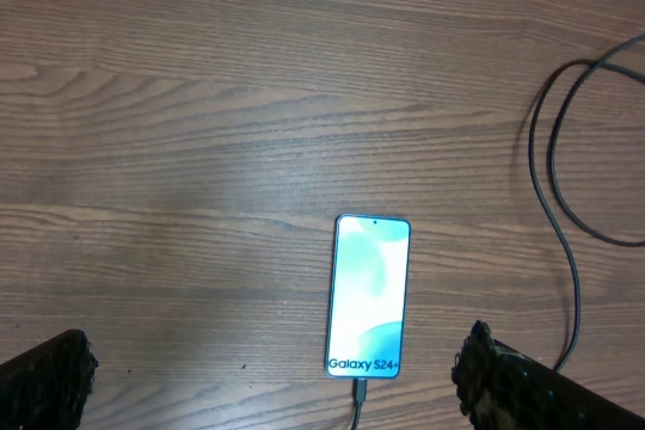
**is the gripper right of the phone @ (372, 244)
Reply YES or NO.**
NO

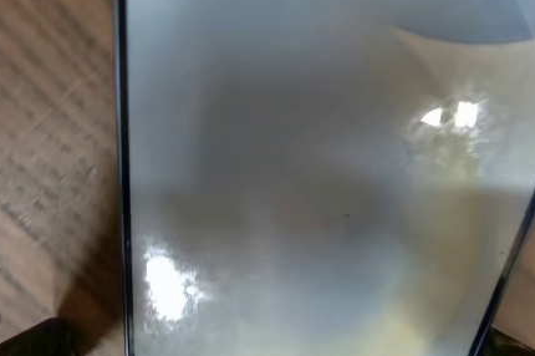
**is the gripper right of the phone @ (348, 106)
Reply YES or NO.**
NO

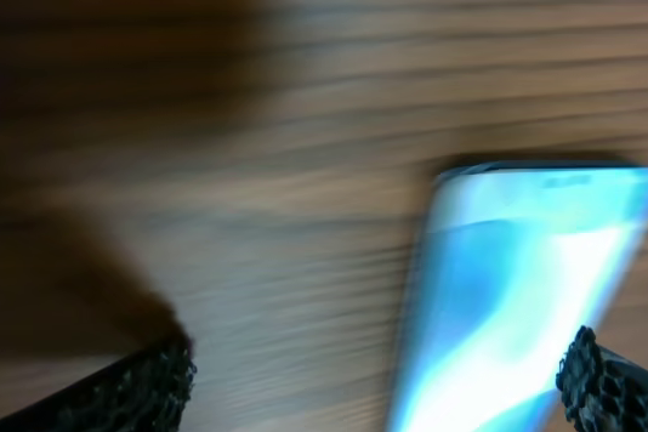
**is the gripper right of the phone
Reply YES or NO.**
NO

